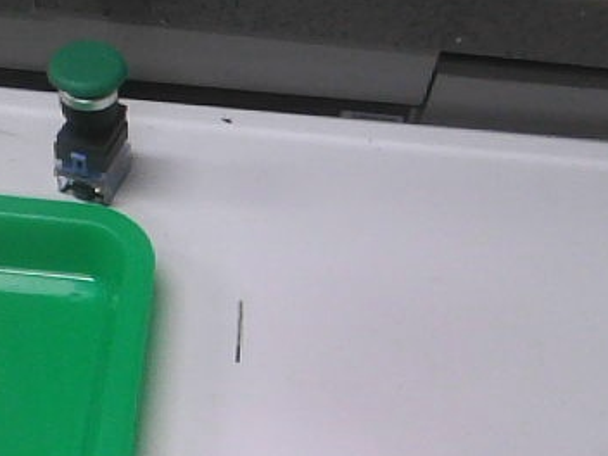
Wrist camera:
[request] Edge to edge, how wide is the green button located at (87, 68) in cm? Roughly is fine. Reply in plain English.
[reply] roughly 4 centimetres
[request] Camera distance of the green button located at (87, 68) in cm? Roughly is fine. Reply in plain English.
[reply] Roughly 40 centimetres.
